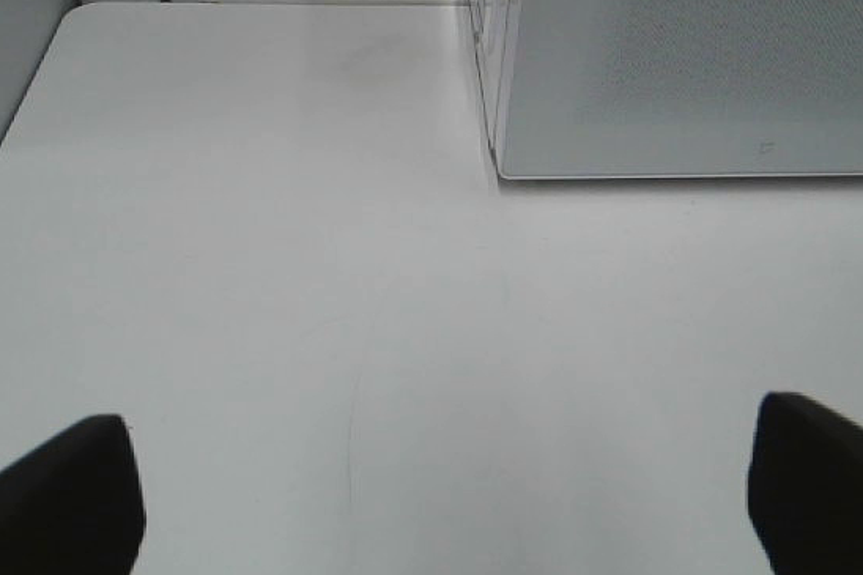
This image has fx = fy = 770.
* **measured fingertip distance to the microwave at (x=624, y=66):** 41.4 centimeters
